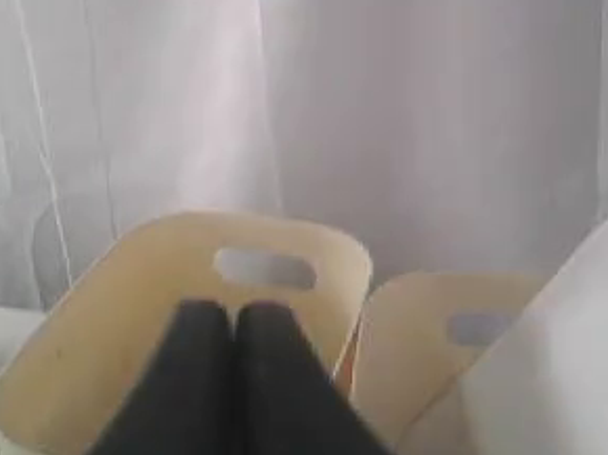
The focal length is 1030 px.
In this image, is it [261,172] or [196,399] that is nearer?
[196,399]

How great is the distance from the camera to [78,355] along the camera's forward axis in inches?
26.00

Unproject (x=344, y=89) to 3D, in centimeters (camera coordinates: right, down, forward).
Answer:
(3.2, -10.5, 78.5)

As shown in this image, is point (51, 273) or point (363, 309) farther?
point (51, 273)

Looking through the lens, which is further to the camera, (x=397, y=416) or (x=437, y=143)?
(x=437, y=143)

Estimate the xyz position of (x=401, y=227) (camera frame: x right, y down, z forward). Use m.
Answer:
(0.077, -0.001, 0.838)

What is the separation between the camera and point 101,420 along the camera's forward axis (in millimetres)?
692

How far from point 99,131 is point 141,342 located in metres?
0.220

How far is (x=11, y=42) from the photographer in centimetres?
83.8

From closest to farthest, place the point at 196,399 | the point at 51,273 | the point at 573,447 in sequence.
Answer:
the point at 196,399, the point at 573,447, the point at 51,273

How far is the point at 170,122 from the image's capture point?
0.840 m

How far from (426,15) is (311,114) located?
0.400 feet

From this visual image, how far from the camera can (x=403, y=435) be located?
0.658 meters

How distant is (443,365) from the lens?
671 mm

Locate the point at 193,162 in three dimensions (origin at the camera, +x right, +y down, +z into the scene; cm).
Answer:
(-9.1, -5.3, 85.4)

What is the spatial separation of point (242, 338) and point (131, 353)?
62.3 centimetres

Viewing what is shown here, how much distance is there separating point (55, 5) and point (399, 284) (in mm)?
372

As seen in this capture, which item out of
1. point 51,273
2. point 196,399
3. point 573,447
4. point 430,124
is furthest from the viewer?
point 51,273

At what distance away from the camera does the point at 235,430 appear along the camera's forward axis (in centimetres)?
9.6

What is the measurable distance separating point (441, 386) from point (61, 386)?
0.237m

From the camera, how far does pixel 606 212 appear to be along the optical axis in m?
0.794

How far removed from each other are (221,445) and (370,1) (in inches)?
26.37

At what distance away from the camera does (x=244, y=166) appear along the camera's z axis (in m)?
0.843
